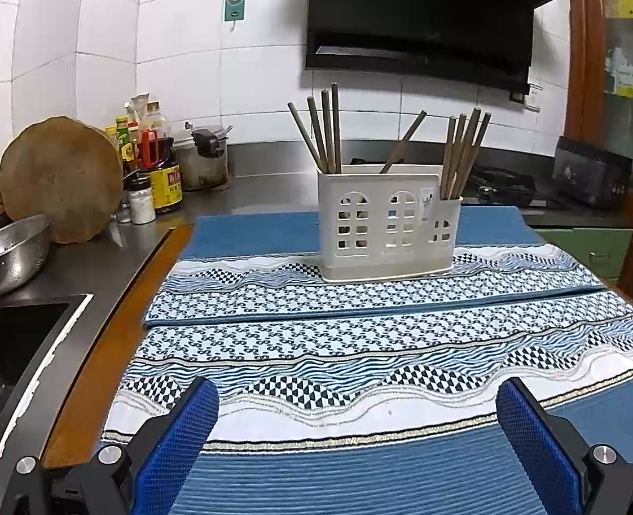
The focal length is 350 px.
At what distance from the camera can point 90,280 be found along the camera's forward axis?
523mm

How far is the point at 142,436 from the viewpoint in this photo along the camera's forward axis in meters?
0.075

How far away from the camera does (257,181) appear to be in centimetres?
112.3

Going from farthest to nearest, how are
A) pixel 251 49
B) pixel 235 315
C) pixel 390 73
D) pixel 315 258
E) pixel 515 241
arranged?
1. pixel 390 73
2. pixel 251 49
3. pixel 515 241
4. pixel 315 258
5. pixel 235 315

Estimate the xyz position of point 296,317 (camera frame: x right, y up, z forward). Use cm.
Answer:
(-2.3, -6.7, 39.1)

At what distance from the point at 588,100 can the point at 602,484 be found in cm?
173.2

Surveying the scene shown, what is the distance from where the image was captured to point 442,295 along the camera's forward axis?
1.360ft

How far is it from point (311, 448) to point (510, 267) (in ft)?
1.359

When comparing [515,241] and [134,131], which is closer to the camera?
[515,241]

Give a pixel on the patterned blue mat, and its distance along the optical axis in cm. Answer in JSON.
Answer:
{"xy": [365, 346], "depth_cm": 34.0}

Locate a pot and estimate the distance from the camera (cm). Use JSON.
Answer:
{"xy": [207, 160], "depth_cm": 99.0}

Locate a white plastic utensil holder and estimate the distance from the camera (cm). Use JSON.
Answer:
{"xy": [388, 225], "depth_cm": 43.0}

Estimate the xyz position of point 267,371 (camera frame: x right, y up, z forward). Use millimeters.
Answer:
(-48, -106, 313)

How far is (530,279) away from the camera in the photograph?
1.439 ft

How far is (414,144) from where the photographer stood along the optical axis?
4.049 ft

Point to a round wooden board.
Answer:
(60, 179)

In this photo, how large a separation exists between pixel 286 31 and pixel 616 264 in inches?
58.56

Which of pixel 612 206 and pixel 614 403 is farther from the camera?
pixel 612 206

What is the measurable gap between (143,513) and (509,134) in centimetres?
159.5

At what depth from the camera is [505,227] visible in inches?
24.42

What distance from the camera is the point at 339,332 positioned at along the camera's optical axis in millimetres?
363
